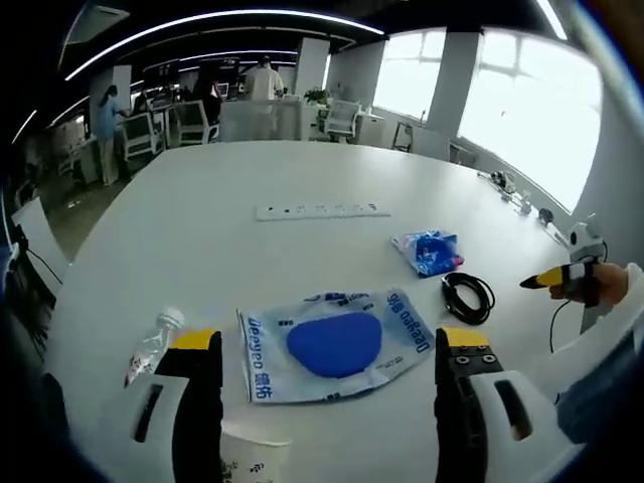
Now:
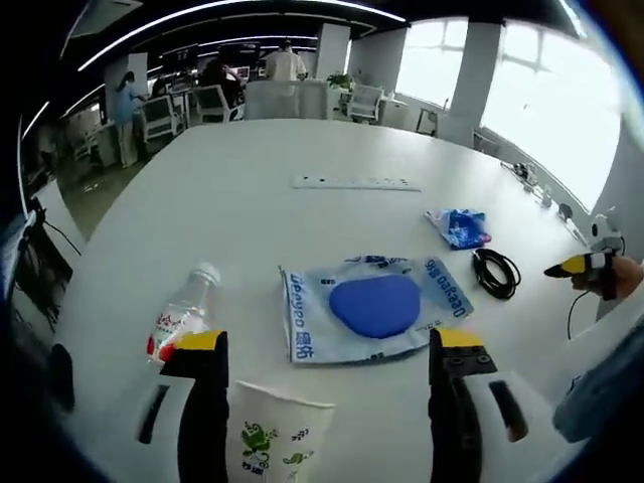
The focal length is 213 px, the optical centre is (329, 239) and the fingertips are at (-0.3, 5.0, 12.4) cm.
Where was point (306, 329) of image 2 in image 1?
[265, 370]
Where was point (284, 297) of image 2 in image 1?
[242, 340]
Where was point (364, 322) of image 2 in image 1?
[322, 362]
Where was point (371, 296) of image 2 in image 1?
[330, 336]
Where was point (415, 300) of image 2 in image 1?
[376, 337]
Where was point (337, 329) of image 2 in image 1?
[295, 370]
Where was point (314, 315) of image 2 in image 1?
[272, 356]
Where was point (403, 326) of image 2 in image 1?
[362, 364]
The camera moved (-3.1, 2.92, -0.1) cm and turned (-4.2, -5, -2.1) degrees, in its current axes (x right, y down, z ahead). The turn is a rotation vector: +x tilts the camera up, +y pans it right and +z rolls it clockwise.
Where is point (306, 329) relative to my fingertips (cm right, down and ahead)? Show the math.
Match in image 1: (265, 370)
Lens distortion: too large to triangulate
Depth ≈ 19.3 cm
Right of the camera ≈ -2.2 cm
Down from the camera ≈ 8.7 cm
From the fingertips = (right, down, depth) − fingertips = (-2.2, 8.7, 19.3) − (-0.3, 5.0, 12.4) = (-1.9, 3.7, 6.9) cm
Between the fingers? no
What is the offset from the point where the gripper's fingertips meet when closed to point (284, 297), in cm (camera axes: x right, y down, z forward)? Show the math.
Match in image 1: (242, 340)
Lens distortion: too large to triangulate
Depth ≈ 20.5 cm
Right of the camera ≈ -4.5 cm
Down from the camera ≈ 5.8 cm
From the fingertips = (right, down, depth) − fingertips = (-4.5, 5.8, 20.5) − (-0.3, 5.0, 12.4) = (-4.2, 0.8, 8.1) cm
Between the fingers? no
